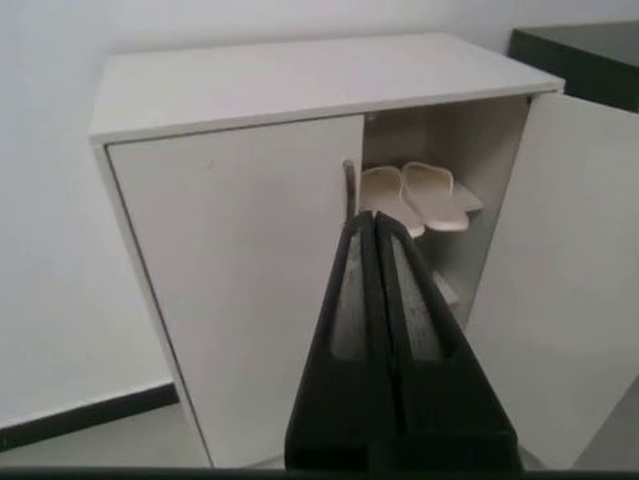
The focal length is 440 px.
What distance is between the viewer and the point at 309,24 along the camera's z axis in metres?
0.58

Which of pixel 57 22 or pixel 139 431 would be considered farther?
pixel 139 431

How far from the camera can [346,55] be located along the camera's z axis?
0.51 m

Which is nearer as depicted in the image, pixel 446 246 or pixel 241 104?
pixel 241 104

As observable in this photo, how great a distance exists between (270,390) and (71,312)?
1.227 feet

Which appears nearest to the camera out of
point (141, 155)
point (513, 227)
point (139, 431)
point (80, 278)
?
point (141, 155)

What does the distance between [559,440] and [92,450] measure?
825 mm

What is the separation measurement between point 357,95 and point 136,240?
236mm

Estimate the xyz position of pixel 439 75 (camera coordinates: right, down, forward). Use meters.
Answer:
(0.123, -0.169, 0.446)

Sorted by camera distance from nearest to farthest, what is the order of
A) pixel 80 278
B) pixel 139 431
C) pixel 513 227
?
pixel 513 227 < pixel 80 278 < pixel 139 431

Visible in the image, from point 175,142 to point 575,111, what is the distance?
0.39m

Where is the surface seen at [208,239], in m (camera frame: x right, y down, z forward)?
(-0.104, -0.001, 0.417)

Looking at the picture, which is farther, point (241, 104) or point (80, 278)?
point (80, 278)

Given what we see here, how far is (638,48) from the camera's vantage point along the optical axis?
1.882 ft

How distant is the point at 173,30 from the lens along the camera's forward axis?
0.54 meters

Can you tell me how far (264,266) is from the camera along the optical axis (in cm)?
46.0

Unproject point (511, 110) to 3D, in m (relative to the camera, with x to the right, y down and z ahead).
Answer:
(0.229, -0.155, 0.515)

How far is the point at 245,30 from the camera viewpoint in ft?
1.84

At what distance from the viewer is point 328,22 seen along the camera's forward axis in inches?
23.00

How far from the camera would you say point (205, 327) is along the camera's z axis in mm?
479

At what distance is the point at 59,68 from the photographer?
52.7 centimetres

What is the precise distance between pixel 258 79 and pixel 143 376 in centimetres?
66.1

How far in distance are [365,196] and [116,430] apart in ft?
2.29
